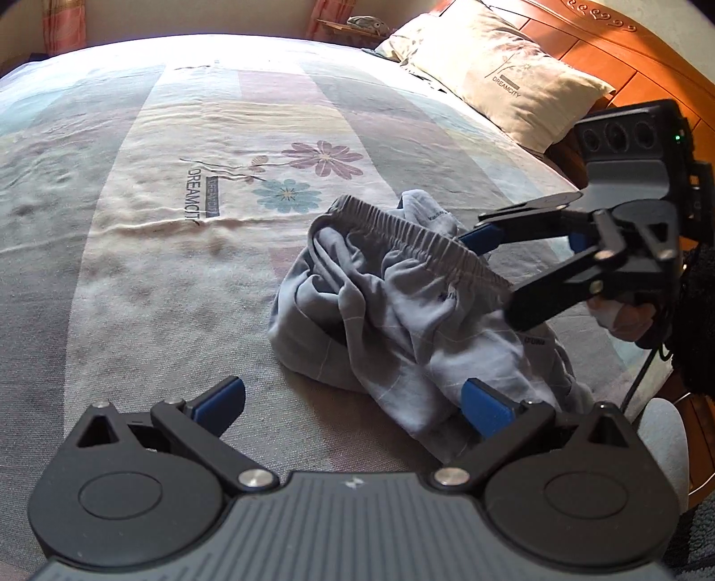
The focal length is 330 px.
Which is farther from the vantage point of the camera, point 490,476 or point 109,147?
point 109,147

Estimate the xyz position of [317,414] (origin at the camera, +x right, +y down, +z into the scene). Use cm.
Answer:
(-2.3, 7.3, 20.6)

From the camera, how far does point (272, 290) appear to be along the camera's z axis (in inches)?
10.05

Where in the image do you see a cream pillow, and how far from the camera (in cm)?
[505,70], 73.2 cm

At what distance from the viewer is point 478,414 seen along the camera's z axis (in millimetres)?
118

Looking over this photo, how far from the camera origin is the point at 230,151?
0.369 m

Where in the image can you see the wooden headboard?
[634,49]

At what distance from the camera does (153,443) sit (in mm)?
77

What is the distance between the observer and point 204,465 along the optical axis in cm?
6.4

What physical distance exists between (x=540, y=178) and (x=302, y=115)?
0.560 m

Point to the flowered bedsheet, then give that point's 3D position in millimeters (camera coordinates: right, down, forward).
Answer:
[134, 224], at (-201, -71, 251)

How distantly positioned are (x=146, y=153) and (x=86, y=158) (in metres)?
0.088

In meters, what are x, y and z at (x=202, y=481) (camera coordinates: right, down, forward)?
(-0.031, 0.037, 0.056)

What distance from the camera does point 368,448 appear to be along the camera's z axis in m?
0.201

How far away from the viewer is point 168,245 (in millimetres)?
250

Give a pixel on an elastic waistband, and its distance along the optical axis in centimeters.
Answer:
(415,237), 21.3 centimeters

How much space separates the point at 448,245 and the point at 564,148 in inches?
37.43

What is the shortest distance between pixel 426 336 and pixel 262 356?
0.109m

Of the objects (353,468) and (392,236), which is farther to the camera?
(392,236)

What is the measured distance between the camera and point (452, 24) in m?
0.820

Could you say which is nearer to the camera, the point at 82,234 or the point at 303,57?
the point at 82,234
